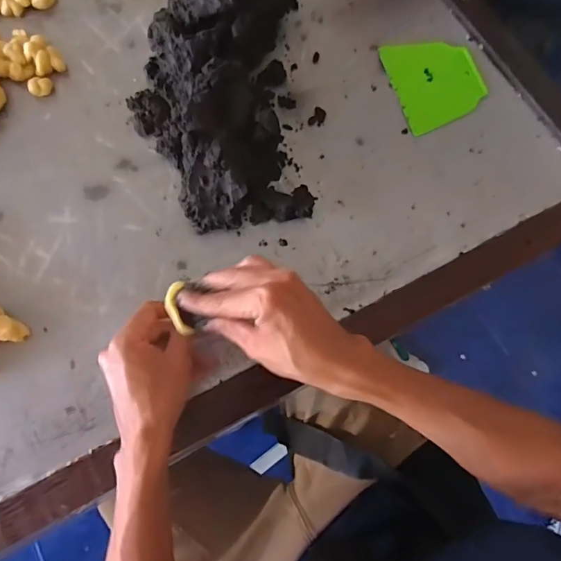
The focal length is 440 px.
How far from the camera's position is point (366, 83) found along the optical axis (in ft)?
1.712

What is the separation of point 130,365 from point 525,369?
1078mm

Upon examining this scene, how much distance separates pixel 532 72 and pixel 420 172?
0.648 feet

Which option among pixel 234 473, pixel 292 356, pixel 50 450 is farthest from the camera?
pixel 234 473

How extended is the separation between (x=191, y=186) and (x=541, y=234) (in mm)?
369

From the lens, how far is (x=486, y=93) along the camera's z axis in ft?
1.695

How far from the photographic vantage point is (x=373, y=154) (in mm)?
501

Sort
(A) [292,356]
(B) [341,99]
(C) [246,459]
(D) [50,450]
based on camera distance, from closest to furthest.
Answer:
(A) [292,356]
(D) [50,450]
(B) [341,99]
(C) [246,459]

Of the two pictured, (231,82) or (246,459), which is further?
(246,459)

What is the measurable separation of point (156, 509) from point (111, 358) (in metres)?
0.119

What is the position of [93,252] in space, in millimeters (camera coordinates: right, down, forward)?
(-195, -30, 457)

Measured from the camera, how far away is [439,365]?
1.142 metres

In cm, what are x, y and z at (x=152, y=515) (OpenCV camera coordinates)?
(-9.5, 17.3, 34.1)

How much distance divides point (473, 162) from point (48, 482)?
21.17 inches

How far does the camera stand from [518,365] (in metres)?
1.134

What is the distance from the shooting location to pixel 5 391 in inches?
16.67

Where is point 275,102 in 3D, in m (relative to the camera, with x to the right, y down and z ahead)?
(-0.006, -0.213, 0.511)

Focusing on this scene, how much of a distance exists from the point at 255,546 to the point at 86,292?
322mm

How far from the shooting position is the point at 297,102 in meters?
0.512

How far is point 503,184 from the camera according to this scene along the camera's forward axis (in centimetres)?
49.7

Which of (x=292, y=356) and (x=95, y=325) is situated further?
(x=95, y=325)

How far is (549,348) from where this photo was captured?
1.109 metres

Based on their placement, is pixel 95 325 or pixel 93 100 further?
pixel 93 100
